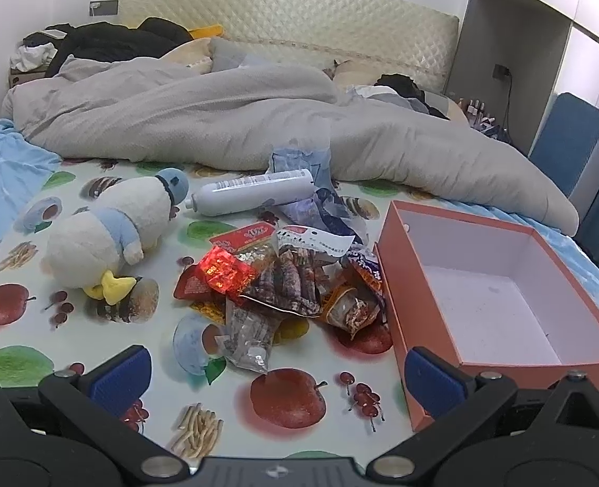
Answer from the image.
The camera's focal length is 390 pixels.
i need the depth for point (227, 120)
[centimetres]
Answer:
Roughly 84.6 cm
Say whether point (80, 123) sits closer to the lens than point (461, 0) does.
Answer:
Yes
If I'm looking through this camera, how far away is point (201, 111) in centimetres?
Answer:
Roughly 83.4 cm
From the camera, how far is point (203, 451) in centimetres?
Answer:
Roughly 33.6 cm
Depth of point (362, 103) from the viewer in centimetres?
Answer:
Roughly 116.3 cm
